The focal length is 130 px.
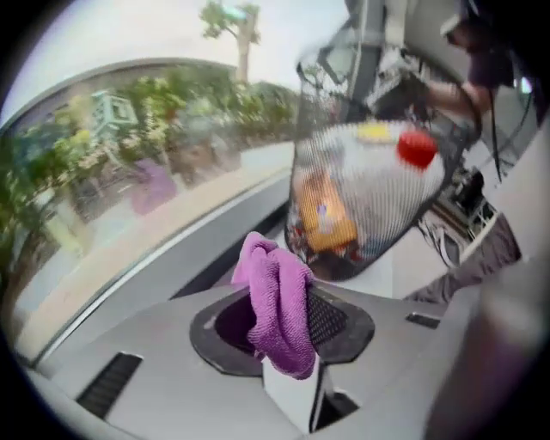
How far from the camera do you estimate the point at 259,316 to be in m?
0.076

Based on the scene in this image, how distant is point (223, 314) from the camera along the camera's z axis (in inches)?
2.42

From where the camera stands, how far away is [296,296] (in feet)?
0.274

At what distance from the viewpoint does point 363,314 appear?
0.182 feet

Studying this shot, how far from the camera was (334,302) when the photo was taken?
0.071m

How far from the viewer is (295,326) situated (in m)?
0.078

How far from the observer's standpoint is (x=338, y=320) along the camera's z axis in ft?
0.204

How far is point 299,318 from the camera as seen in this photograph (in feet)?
0.262
